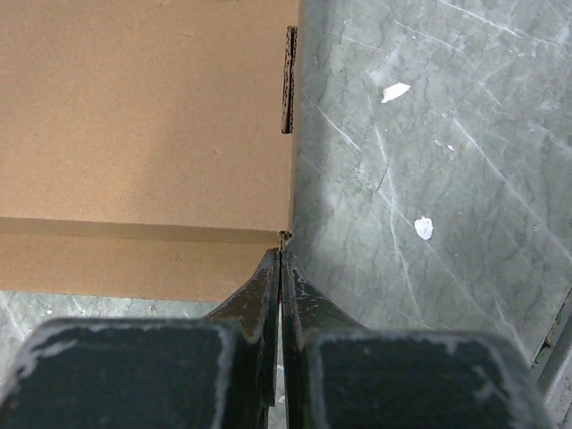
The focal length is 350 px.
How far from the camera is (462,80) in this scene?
18.0 cm

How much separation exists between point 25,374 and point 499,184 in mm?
193

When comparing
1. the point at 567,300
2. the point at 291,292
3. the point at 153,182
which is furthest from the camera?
the point at 567,300

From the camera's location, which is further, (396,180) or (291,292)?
(396,180)

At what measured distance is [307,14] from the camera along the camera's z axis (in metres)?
0.187

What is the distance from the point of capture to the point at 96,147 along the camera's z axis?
0.468 feet

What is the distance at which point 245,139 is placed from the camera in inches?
5.59

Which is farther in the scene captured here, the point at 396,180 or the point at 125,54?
the point at 396,180

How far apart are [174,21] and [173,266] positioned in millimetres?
108

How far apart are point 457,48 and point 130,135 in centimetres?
16.9

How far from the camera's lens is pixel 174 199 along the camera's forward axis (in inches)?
5.47

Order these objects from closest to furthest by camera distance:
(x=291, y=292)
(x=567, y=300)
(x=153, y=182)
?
(x=291, y=292), (x=153, y=182), (x=567, y=300)

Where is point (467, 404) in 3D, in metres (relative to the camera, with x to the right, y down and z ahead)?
(0.016, 0.016, 0.030)

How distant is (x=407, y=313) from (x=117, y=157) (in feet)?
0.474

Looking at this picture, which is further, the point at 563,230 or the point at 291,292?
the point at 563,230

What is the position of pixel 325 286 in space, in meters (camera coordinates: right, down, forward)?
(0.019, 0.033, 0.165)

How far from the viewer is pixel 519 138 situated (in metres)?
0.175

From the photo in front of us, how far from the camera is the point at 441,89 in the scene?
0.179 metres

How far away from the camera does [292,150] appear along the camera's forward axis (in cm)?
14.3

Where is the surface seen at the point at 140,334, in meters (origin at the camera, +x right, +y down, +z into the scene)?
(-0.014, 0.011, 0.033)

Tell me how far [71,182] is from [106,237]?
3.0 cm

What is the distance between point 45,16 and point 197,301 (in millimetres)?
143

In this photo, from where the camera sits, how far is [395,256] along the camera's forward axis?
6.56 inches
